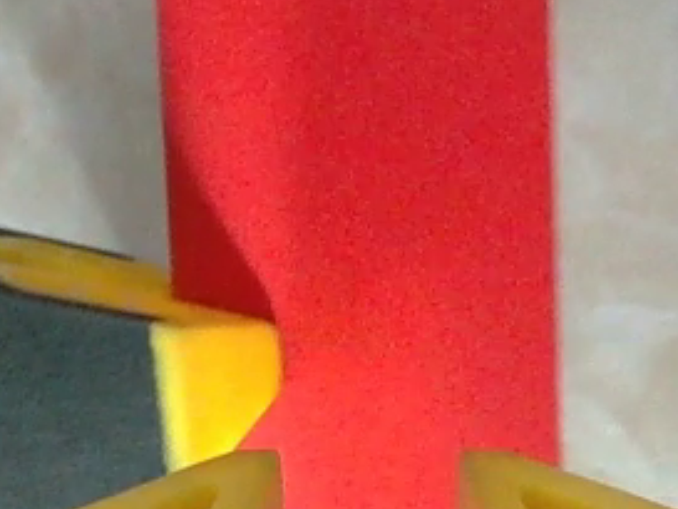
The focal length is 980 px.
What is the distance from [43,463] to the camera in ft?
0.577

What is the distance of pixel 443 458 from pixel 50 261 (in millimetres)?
91

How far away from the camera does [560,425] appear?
16.6cm

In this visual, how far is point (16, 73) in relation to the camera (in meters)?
0.300

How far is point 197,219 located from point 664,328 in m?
0.105

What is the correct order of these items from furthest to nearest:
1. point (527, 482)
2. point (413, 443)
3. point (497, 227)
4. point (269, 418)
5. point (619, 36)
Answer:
point (269, 418) > point (413, 443) > point (497, 227) > point (619, 36) > point (527, 482)

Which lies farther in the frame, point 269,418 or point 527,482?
point 269,418

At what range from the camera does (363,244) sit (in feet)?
0.635

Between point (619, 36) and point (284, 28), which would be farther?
point (284, 28)

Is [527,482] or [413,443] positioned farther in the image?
[413,443]

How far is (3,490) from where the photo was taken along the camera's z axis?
0.174m

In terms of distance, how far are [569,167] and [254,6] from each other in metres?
0.080

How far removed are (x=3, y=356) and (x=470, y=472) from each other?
0.353 feet

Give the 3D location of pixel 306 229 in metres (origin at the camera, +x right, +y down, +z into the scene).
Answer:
(-0.007, -0.005, 0.204)

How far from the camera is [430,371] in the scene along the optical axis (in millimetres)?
186

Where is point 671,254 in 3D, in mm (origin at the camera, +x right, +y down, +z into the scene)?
(50, 0, 145)

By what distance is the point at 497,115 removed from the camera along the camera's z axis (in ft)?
0.540

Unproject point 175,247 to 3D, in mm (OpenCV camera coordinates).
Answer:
(-36, -2, 217)

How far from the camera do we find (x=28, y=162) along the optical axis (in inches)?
11.85

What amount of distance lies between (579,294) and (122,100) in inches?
5.66

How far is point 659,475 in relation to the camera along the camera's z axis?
0.153 metres

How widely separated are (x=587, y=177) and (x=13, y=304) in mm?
98

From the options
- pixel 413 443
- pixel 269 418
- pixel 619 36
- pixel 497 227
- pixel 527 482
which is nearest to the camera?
pixel 527 482
